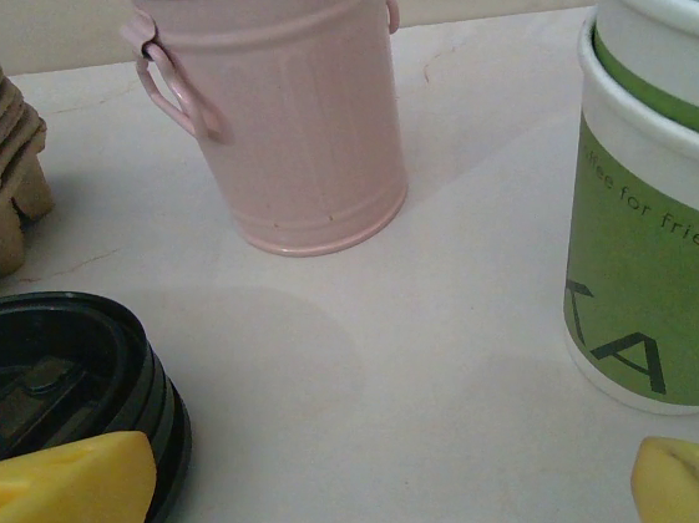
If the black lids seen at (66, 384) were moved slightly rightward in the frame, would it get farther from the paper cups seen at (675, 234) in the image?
no

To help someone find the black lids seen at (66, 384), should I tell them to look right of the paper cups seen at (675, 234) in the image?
no

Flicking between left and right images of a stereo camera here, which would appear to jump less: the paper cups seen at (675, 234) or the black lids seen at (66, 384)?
the black lids

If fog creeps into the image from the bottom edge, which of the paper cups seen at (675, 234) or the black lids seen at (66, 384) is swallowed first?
the black lids

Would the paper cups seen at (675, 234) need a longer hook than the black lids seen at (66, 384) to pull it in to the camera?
no

